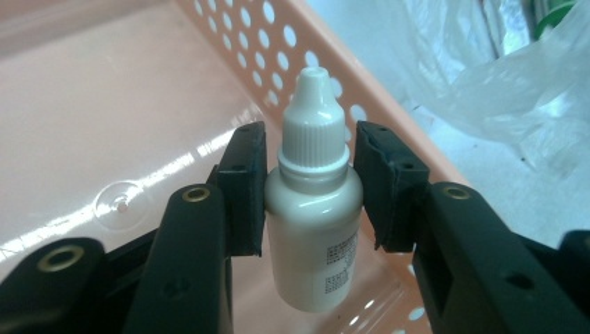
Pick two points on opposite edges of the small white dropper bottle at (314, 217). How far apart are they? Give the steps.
Actual size: about 8.0 cm
Edges: (314, 67), (314, 312)
Size in pixels = 312 - 67 = 245 px
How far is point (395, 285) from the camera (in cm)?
17.0
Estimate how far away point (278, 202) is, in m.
0.09
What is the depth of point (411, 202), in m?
0.08
